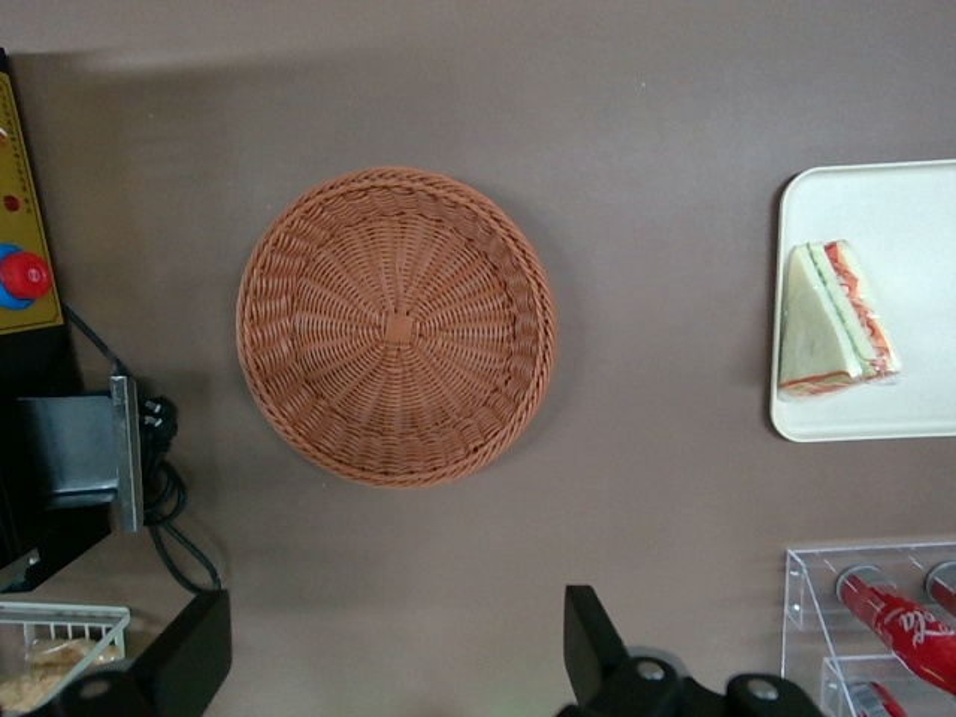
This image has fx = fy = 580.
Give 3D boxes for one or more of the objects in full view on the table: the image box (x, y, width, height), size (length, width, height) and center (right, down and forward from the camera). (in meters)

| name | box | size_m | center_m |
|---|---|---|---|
| round wicker basket | [238, 167, 318, 320] | [0.285, 0.282, 0.055] | [-0.074, -0.025, 0.555] |

